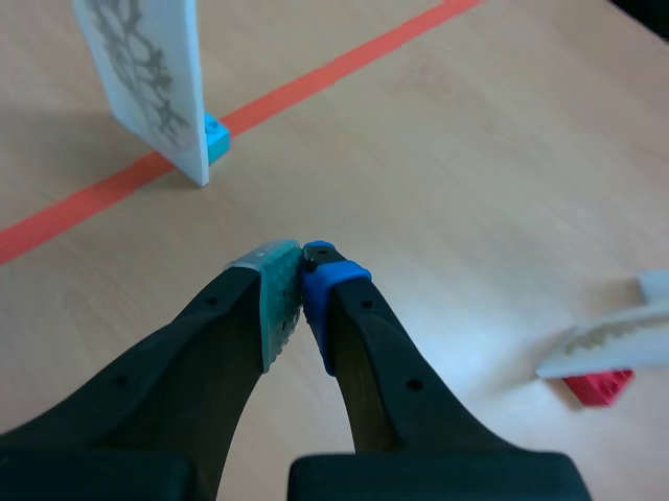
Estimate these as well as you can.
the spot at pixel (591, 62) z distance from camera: 41.7 centimeters.
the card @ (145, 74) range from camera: 22.4 centimeters.
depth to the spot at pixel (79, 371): 22.7 centimeters.
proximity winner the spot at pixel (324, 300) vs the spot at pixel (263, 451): The spot at pixel (324, 300).
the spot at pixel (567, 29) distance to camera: 43.4 centimeters.
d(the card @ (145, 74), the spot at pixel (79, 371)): 17.0 centimeters.
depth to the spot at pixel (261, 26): 36.5 centimeters.
